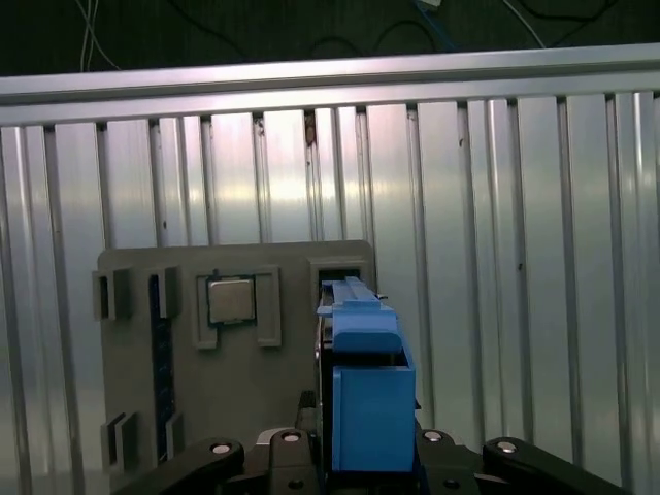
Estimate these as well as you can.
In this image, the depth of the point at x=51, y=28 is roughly 1122 millimetres.
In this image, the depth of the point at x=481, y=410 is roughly 327 millimetres.
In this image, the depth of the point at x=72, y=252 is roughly 314 millimetres.
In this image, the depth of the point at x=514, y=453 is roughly 106 millimetres.
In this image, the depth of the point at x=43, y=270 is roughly 314 millimetres.
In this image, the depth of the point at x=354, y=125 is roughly 319 millimetres.
